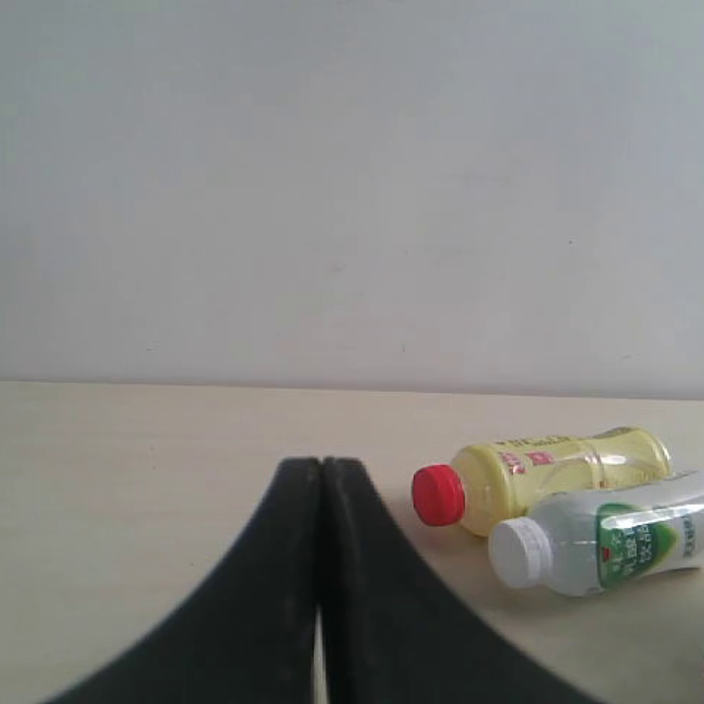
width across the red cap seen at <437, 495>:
38 mm
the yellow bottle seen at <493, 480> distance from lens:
489 mm
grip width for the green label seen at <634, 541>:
41 mm
